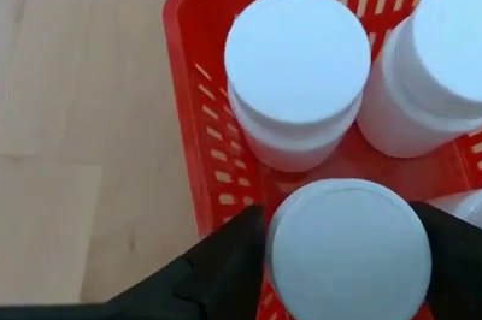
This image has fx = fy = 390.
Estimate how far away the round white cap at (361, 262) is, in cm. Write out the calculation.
True size ~ 3.5 cm
Edge pixels: (268, 262), (430, 262)
Size in pixels = 430 - 268 = 162 px
Distance = focal length * true size / size in pixels = 390 * 3.5 / 162 = 8.4 cm
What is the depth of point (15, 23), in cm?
16.4
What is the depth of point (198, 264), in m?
0.070
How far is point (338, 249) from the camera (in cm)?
8.3
